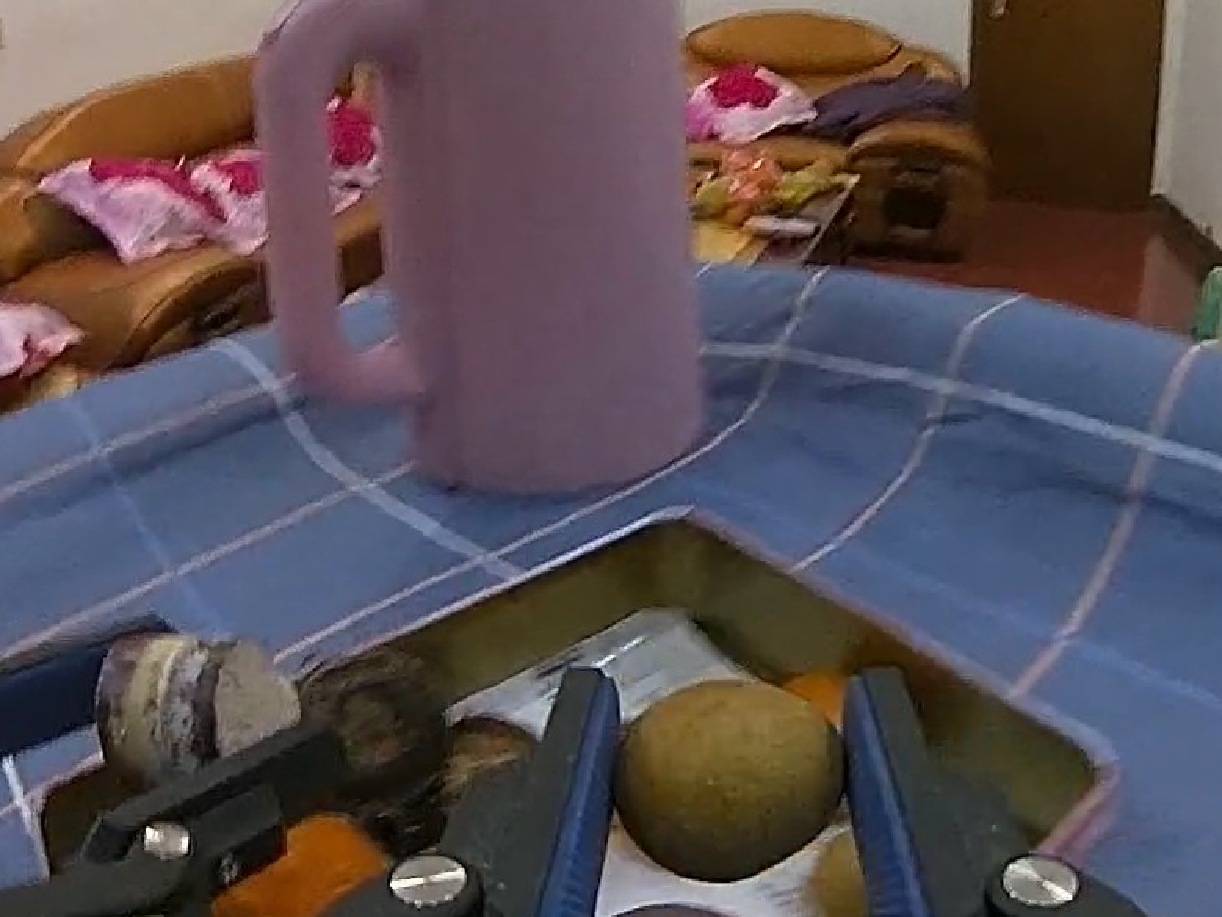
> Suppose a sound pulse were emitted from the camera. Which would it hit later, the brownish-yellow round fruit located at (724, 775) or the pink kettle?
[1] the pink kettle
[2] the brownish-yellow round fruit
[1]
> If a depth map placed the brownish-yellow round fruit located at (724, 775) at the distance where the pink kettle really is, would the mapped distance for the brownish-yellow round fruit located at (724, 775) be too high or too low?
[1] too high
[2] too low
[1]
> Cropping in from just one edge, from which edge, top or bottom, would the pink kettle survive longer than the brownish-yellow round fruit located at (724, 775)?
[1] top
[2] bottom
[2]
